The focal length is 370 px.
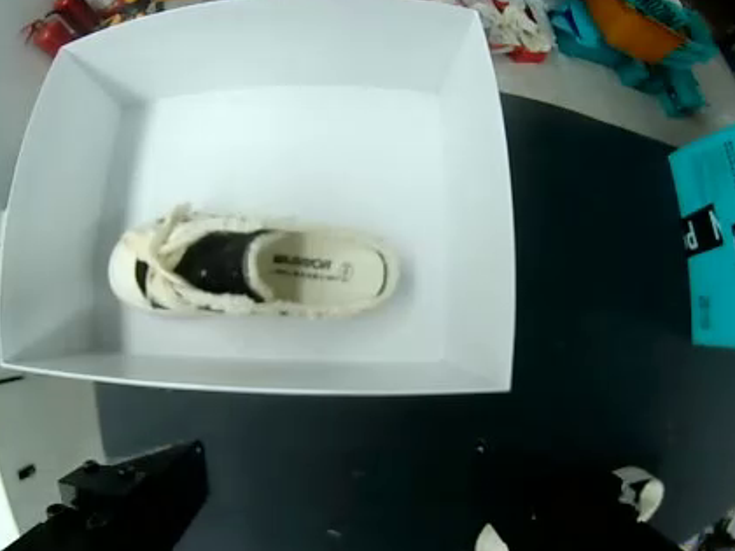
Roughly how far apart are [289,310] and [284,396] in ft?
0.363

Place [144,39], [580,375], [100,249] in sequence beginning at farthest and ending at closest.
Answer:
[580,375], [100,249], [144,39]

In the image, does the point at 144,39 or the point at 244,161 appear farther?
the point at 244,161

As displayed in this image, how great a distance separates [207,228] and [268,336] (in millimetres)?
118

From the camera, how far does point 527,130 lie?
384mm

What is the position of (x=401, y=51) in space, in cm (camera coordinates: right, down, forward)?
(3.6, -21.7, 30.9)

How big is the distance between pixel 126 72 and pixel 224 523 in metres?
0.494

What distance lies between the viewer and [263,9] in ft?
0.794

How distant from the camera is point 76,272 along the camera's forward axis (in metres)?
0.289

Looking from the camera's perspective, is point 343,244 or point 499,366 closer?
point 499,366

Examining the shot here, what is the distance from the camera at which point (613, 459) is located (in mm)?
352

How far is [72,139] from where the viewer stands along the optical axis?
0.861 feet

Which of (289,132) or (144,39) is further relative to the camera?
(289,132)

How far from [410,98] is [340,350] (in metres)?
0.277

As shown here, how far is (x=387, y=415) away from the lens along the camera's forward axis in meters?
0.335

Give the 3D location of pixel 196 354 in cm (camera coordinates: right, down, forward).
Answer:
(-16.4, 7.4, 32.4)

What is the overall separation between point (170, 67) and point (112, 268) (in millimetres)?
214

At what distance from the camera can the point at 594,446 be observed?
0.351m

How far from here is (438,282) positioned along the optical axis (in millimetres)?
354

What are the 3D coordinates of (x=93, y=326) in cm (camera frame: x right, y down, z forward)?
(-29.2, 4.6, 31.4)

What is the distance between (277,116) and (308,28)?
10.8 cm

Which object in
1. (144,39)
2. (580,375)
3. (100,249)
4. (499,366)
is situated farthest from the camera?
(580,375)

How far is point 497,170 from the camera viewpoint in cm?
23.4
